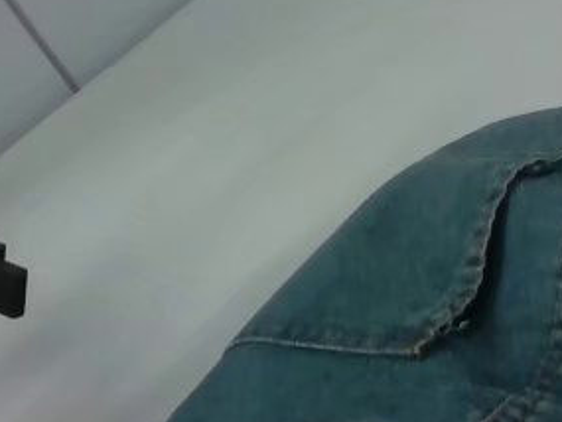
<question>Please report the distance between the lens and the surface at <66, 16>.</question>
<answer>0.920 meters</answer>
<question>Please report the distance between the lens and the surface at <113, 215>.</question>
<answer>0.720 meters</answer>
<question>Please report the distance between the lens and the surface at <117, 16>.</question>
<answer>0.944 meters</answer>
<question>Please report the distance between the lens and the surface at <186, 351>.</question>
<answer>0.555 meters</answer>
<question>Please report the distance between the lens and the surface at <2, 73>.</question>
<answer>0.903 meters</answer>
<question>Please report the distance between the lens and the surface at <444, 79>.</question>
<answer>0.628 meters</answer>
